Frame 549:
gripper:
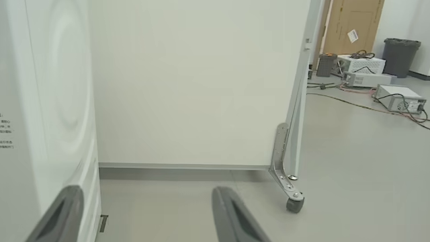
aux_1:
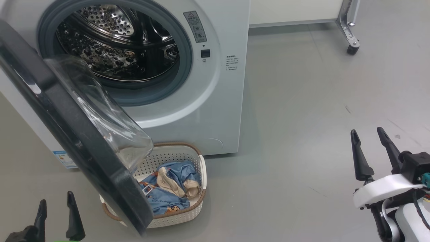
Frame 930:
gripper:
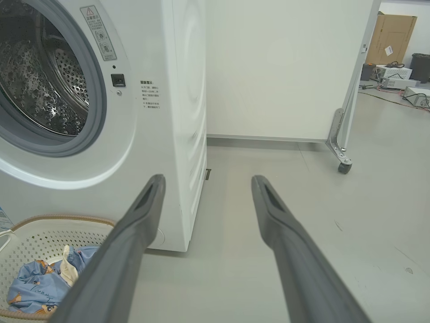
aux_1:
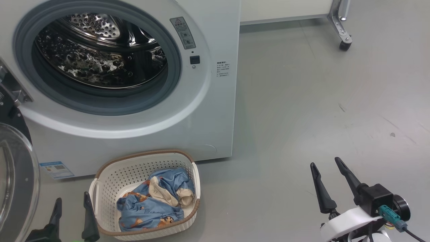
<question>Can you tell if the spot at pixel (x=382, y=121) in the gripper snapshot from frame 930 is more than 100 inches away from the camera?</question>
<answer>no</answer>
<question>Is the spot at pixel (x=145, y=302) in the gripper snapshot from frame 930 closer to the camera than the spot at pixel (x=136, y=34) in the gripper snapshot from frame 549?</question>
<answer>yes</answer>
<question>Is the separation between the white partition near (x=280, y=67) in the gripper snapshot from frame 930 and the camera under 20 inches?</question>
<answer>no</answer>
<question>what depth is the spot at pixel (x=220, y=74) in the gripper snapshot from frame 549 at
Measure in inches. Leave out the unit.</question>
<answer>39.9</answer>
